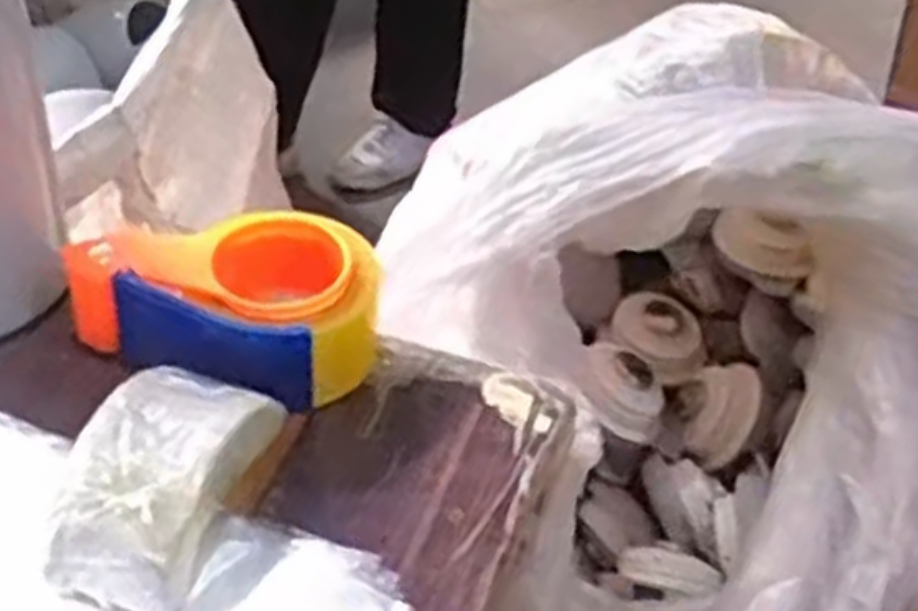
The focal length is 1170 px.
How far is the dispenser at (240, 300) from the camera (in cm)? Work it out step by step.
Edge pixels: (70, 312), (376, 312)
True size ≈ 16.7 cm
Size in pixels = 376 - 70 = 306 px
Depth = focal length × true size / size in pixels = 1170 × 16.7 / 306 = 63.9 cm
